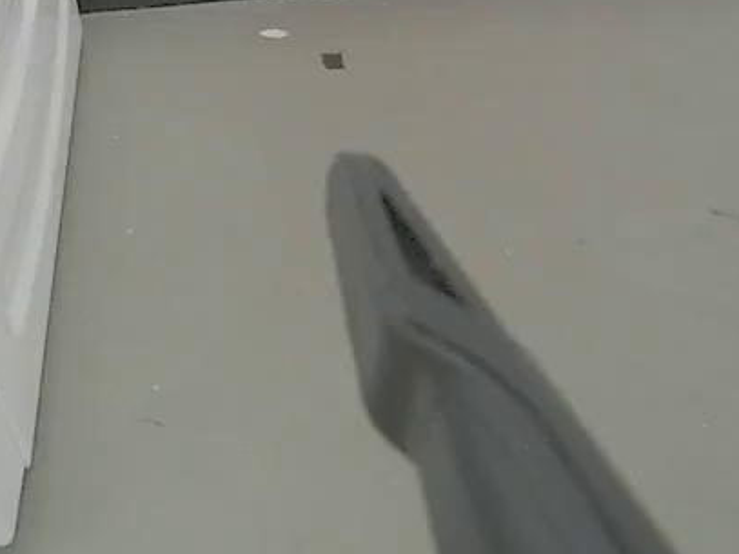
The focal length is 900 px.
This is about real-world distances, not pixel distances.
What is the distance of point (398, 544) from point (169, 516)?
12.3cm

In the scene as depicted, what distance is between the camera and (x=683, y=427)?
578mm

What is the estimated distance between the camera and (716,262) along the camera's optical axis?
0.656 metres

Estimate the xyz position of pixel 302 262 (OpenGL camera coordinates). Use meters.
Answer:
(-0.047, 0.010, -0.630)

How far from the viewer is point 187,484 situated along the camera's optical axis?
52.8 cm

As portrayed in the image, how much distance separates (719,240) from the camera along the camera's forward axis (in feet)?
2.184

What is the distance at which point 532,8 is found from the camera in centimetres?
81.4

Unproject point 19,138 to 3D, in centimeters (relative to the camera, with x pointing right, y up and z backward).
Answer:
(-20.8, 8.0, -50.8)

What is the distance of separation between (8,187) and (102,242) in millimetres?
154

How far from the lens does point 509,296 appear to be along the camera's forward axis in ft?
2.059

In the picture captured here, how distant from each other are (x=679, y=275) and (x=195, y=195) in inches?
12.77

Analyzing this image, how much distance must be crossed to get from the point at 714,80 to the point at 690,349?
259 mm

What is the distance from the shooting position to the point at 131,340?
0.582 meters

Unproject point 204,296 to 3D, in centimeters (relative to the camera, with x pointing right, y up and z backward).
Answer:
(-11.1, -1.5, -60.8)

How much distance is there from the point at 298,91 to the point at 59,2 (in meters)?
0.210

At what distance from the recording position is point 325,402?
0.568 meters

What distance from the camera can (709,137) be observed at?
726mm

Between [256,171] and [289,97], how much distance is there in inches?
3.40
